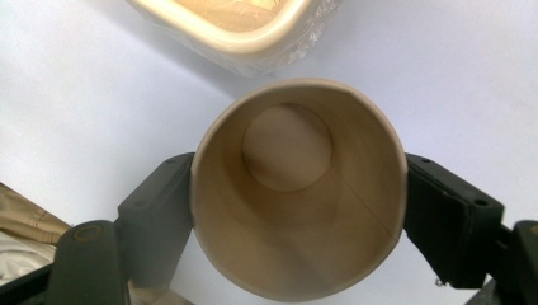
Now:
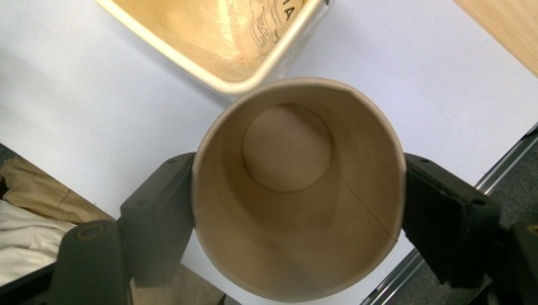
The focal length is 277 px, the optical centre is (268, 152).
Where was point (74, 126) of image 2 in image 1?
[40, 127]
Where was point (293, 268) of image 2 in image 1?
moved
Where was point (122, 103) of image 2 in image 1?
[98, 95]
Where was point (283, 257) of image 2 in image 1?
moved
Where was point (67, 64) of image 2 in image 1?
[25, 45]
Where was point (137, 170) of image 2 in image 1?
[123, 182]
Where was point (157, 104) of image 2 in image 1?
[144, 94]
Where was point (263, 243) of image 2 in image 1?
moved
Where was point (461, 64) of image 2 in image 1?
out of view
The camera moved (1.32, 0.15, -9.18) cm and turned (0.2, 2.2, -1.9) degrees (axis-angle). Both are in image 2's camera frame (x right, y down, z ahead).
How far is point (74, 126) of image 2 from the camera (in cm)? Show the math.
Match in image 1: (40, 127)
Lens distortion: small
Without the rotation = (40, 127) rotated by (-0.2, -2.2, 1.9) degrees = (23, 119)
Parallax in x = 23 − 74 = -51 px
Pixels from centre = 23 − 268 = -245 px
Depth = (focal length × move right − pixels from centre × move ahead) / parallax = (277 × 1.32 − (-245) × (-9.18)) / (-51) = (365.64 − 2249.1) / (-51) = -1883.46 / (-51) = 36.9 cm
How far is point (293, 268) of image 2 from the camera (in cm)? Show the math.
Match in image 1: it moved, so can't triangulate
Estimated depth ≈ 10.8 cm
